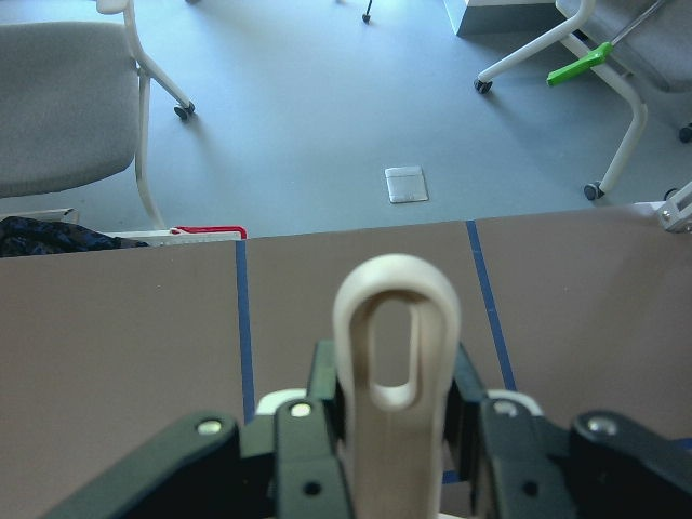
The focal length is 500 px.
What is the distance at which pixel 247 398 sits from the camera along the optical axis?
1.447 ft

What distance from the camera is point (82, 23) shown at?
3.630 ft

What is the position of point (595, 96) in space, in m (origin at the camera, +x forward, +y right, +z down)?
(1.757, 0.861, -0.568)

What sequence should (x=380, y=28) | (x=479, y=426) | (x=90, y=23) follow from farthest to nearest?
(x=380, y=28) → (x=90, y=23) → (x=479, y=426)

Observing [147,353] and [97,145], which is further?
[97,145]

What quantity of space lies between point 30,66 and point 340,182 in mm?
823

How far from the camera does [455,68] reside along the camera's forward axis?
1.78m

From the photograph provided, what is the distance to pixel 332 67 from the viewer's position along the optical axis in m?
1.75

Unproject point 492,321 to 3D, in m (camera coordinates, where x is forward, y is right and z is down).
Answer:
(0.484, 0.137, 0.062)

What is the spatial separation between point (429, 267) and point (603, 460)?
0.05 m

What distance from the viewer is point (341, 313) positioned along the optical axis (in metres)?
0.13

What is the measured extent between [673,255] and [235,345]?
460 millimetres

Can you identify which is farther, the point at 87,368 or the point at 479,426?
the point at 87,368

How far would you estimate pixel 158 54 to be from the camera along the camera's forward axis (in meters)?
1.73

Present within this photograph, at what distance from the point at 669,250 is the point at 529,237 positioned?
0.500 ft

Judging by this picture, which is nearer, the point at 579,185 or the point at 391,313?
the point at 391,313

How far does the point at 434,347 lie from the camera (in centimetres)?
13.1

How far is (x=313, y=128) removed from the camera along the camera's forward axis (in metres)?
1.62

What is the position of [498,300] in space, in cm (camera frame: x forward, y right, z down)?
(49.4, 14.6, 4.1)

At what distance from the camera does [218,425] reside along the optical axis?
10.2 cm

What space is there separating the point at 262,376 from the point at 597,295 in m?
0.34

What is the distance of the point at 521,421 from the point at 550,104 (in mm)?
1844

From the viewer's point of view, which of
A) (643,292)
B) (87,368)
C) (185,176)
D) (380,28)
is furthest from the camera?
(380,28)
